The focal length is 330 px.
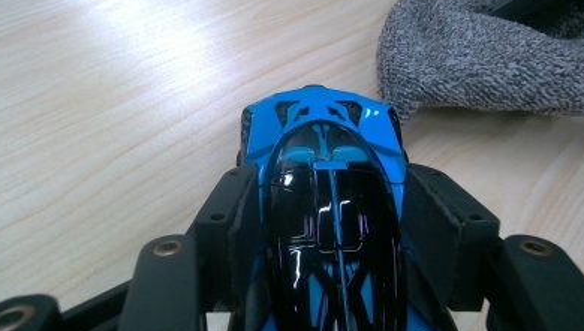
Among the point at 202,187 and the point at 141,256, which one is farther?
the point at 202,187

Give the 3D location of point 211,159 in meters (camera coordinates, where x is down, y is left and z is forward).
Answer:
(-0.003, 0.037, 0.153)

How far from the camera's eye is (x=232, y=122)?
166mm

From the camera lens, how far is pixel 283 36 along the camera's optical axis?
8.27 inches

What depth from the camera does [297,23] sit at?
21.9cm

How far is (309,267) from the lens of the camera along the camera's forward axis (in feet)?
0.258

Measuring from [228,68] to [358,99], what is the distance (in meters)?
0.086

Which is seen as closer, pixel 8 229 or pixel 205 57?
pixel 8 229

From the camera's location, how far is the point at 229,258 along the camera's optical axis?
0.227 ft

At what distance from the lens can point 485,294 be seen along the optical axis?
66 mm

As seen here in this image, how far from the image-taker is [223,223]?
68mm

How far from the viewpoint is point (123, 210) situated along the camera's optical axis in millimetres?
136

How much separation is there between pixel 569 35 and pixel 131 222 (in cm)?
22.7

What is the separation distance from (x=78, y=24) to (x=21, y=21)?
3.4 centimetres

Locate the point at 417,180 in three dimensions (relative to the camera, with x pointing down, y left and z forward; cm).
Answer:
(0.4, -3.3, 8.4)

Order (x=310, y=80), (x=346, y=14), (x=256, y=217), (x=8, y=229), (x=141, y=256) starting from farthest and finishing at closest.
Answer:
(x=346, y=14) → (x=310, y=80) → (x=8, y=229) → (x=256, y=217) → (x=141, y=256)

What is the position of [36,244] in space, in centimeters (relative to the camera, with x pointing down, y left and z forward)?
(3.1, 9.9, 12.7)

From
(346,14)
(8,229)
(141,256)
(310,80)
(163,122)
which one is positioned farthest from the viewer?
(346,14)

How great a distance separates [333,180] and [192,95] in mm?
115

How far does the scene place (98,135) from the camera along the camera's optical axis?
15.9 cm

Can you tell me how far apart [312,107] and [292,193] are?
0.055 meters

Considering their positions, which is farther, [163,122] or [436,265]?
[163,122]

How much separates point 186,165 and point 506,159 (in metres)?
0.156
